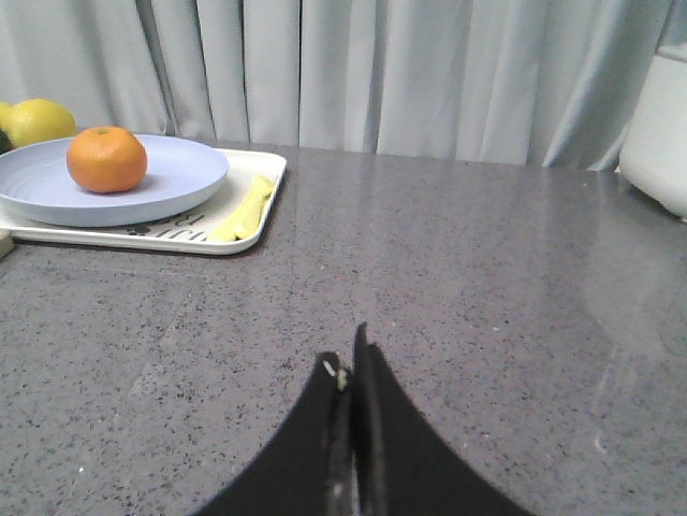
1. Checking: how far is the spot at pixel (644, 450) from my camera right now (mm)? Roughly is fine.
285
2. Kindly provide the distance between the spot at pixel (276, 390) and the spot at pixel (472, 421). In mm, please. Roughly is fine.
112
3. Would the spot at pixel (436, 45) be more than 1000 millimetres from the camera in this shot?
Nope.
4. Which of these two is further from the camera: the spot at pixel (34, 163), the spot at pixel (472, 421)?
spot at pixel (34, 163)
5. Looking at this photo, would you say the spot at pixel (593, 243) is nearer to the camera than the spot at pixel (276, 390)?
Nope.
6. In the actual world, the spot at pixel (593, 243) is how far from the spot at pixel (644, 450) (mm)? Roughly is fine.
280
